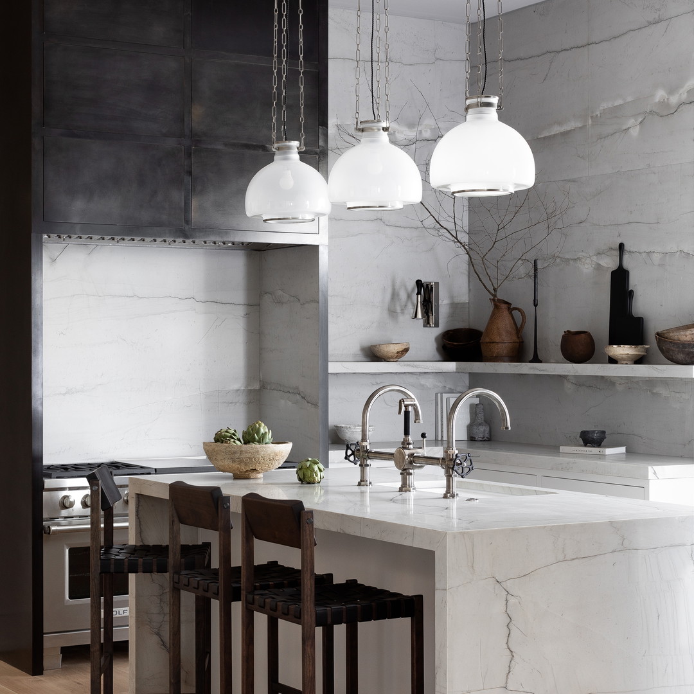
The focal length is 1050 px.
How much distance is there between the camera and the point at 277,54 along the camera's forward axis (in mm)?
5012

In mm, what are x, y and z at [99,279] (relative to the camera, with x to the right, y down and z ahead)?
(-1219, -333, 5180)

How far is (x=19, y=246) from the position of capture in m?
4.66

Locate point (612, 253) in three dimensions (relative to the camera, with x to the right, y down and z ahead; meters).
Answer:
(1.35, -0.48, 5.36)

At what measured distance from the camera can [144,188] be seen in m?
4.69

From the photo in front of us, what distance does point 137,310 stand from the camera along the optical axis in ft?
17.3

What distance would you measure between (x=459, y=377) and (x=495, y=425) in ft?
1.18

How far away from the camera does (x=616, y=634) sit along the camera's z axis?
2.79 metres

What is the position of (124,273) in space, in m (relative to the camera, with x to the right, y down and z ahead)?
(-1.11, -0.37, 5.24)

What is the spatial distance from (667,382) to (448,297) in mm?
1571

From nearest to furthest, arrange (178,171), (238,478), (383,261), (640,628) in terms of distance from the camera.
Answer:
1. (640,628)
2. (238,478)
3. (178,171)
4. (383,261)

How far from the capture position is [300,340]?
525 centimetres

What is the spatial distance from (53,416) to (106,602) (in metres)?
1.70

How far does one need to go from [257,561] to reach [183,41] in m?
2.40

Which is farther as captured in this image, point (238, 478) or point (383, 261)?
point (383, 261)

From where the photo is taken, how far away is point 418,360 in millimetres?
6152

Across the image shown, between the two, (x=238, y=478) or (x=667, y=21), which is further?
(x=667, y=21)

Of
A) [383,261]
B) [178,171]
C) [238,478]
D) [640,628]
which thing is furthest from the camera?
[383,261]

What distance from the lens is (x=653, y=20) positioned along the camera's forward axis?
5.14 m

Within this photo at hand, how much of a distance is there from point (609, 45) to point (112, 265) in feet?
9.05

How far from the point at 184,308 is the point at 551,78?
2356 millimetres

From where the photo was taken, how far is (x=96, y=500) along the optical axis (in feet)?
11.5

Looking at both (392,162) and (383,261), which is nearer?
(392,162)
